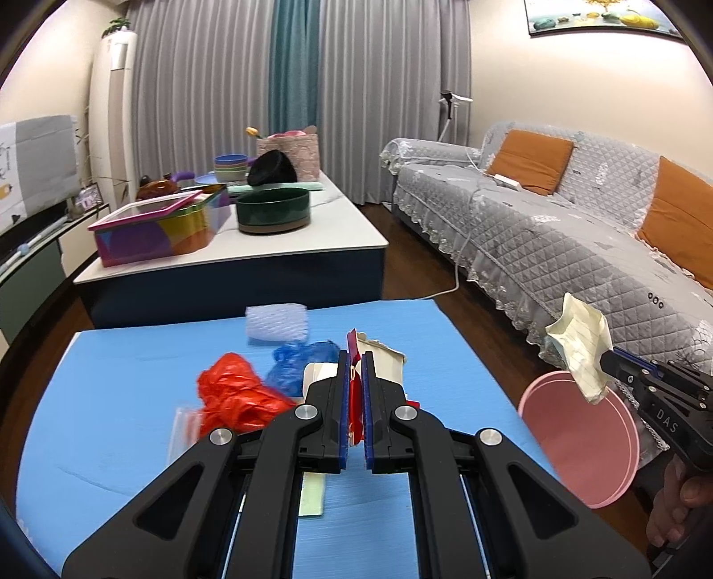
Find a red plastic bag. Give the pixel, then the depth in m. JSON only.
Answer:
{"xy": [236, 397], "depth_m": 0.196}

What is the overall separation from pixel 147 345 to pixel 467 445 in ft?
1.469

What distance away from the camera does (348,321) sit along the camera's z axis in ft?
1.347

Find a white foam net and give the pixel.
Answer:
(276,323)

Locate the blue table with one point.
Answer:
(112, 446)

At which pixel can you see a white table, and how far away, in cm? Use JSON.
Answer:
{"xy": [285, 250], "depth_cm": 39.2}

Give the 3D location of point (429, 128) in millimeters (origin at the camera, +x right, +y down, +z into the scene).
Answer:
(635, -1421, 2043)

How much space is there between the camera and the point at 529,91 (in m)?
1.226

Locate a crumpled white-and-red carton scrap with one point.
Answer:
[355,388]

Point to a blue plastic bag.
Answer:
[299,361]

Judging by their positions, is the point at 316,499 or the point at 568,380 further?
the point at 568,380

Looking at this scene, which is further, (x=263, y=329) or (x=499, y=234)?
(x=499, y=234)

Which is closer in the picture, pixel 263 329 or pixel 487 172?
pixel 263 329

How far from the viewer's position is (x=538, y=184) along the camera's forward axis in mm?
1108

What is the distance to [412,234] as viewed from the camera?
5.545ft

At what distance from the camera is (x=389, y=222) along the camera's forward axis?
1.881 meters

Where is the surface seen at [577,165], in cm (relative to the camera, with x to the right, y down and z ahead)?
(114.0, -64.6, 96.2)

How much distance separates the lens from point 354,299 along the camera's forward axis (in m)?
0.452

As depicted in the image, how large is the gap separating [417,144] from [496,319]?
126.7cm

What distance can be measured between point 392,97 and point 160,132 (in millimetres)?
1922

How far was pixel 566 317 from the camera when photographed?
0.191 metres

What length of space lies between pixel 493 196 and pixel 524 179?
54.5 centimetres

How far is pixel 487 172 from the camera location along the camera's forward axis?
1.444 meters
